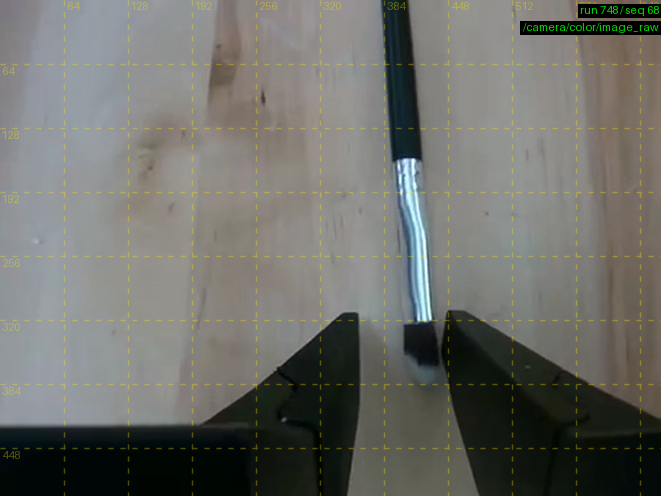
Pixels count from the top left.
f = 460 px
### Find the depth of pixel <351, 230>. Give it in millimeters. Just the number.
119

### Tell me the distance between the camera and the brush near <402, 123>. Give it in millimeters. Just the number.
118

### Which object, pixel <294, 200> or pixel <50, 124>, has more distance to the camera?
pixel <50, 124>

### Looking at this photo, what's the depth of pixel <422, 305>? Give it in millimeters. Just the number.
108

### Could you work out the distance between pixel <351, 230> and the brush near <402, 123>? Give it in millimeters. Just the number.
30

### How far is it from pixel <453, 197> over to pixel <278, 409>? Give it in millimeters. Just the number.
74

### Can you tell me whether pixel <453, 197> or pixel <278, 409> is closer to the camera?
pixel <278, 409>

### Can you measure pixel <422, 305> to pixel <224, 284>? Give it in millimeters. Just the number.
51

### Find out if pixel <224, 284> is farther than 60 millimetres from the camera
yes

